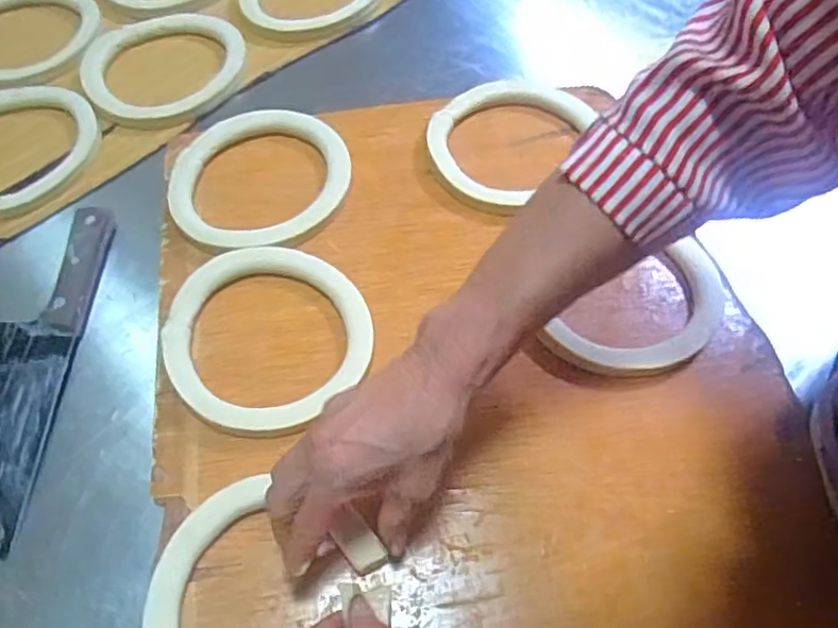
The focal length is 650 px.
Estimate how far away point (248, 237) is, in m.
0.554
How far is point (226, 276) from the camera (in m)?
0.467
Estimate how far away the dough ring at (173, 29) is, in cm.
64.2
